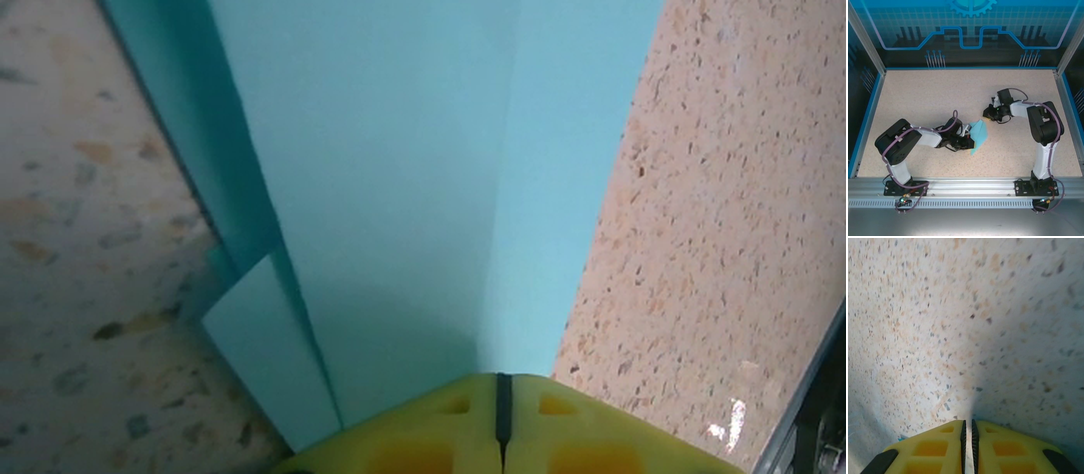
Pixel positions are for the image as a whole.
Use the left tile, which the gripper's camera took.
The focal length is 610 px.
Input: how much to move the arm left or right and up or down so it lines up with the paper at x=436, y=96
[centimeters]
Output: I'd say 0.9 centimeters to the left and 4.8 centimeters up.
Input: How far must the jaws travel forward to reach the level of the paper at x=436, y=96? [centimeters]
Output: Something like 0.6 centimeters.
